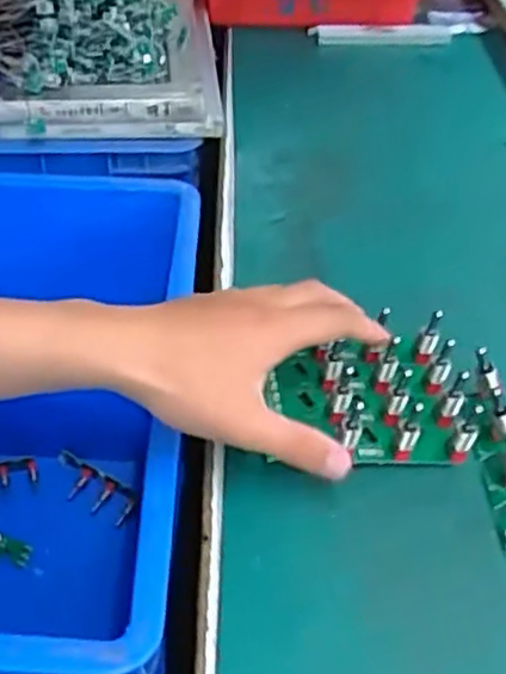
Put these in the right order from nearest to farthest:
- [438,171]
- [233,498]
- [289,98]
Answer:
[233,498] → [438,171] → [289,98]

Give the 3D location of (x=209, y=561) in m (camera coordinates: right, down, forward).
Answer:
(-0.023, 0.114, 0.390)

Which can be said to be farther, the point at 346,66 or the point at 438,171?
the point at 346,66

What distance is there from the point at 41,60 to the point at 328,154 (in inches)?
10.50

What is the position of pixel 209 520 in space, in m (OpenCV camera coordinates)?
(-0.024, 0.097, 0.404)

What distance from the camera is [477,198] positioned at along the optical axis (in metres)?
0.62

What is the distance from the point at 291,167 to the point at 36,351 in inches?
13.93

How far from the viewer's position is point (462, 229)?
0.59 metres

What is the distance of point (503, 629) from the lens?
37.6 cm

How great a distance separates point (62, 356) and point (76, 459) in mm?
527

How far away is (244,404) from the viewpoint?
379mm

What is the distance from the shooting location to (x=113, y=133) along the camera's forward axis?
0.69 metres

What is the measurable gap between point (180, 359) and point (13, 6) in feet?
1.54

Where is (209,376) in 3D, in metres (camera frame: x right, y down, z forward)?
(-0.022, 0.019, 0.377)

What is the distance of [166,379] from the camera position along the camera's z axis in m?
0.37

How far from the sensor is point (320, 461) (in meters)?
0.39

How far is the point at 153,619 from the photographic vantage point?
36.2cm

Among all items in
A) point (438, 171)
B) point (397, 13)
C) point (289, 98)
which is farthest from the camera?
point (397, 13)

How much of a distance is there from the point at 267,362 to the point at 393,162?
12.53 inches

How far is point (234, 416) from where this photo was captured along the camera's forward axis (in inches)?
14.91

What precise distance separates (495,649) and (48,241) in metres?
0.47

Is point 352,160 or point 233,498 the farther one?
point 352,160
